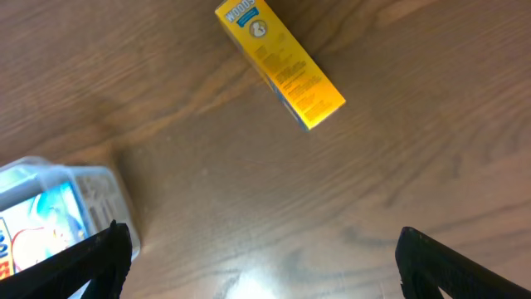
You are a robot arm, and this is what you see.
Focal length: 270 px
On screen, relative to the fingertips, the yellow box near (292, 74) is higher.
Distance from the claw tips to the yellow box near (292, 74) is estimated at 17.7 centimetres.
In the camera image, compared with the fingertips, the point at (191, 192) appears higher.
